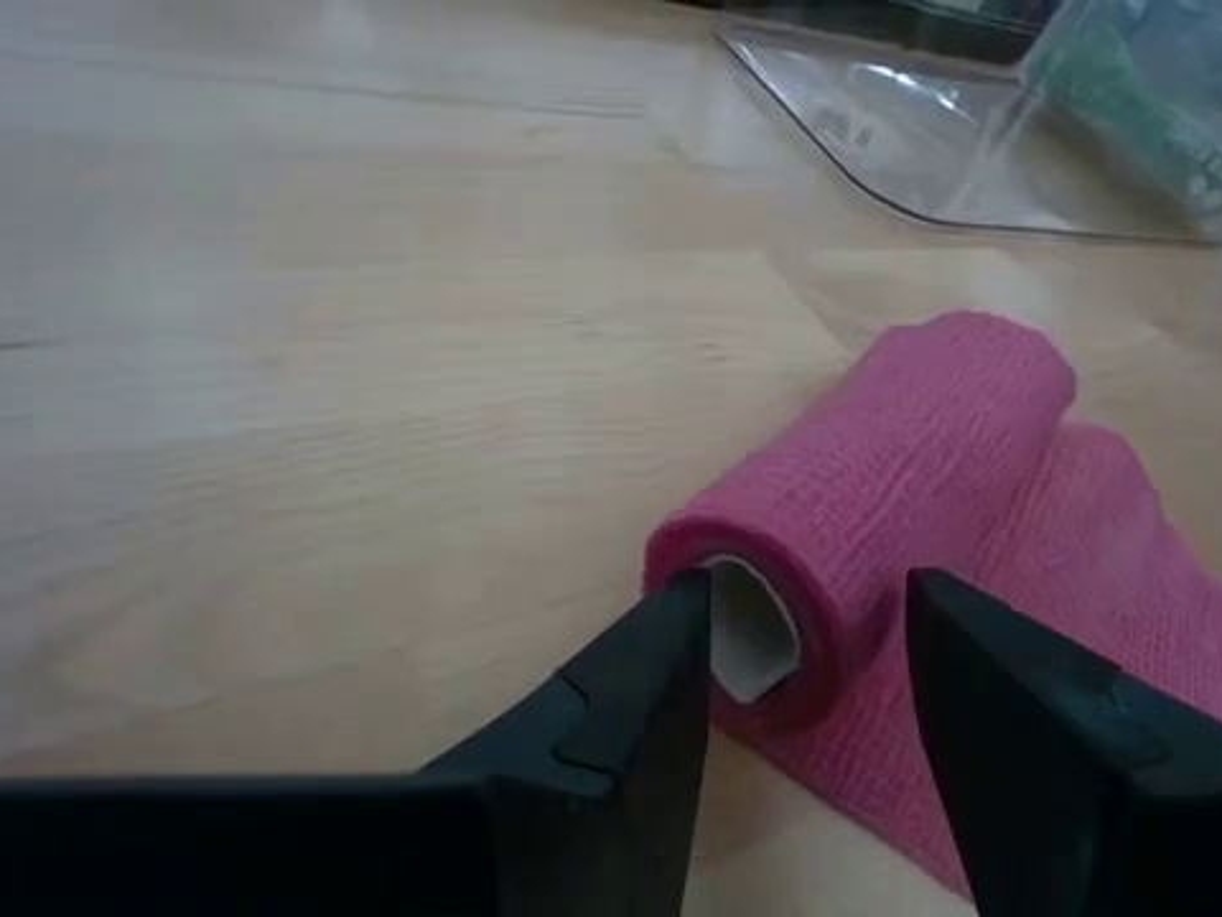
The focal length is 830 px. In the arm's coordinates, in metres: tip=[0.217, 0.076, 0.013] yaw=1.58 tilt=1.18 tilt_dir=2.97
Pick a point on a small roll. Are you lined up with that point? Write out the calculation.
Small roll: pixel (892, 485)
Where the gripper would land, going straight down: (807, 609)
Offset right in the picture ≈ 0.013 m
Offset up in the picture ≈ 0.024 m
Picture right, in the arm's axes = (cos(yaw), sin(yaw)) = (cos(1.58), sin(1.58)) = (-0.009, 1.000)
Picture up, in the arm's axes = (-sin(yaw), cos(yaw)) = (-1.000, -0.009)
Move = offset right * picture right + offset up * picture up = 0.013 * (-0.009, 1.000) + 0.024 * (-1.000, -0.009) = (-0.024, 0.013) m
Target = tip + move = (0.217, 0.076) + (-0.024, 0.013) = (0.193, 0.089) m
Distance to move = sqrt((-0.024)^2 + 0.013^2) = 0.027 m
Lined up (within 0.02 m)? 0.027 >= 0.02, so no
